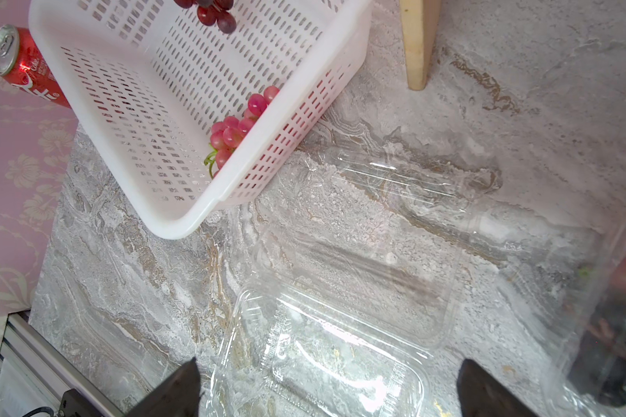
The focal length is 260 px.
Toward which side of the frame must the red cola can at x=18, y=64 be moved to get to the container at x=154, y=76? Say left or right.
right
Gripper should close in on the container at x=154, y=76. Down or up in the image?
up
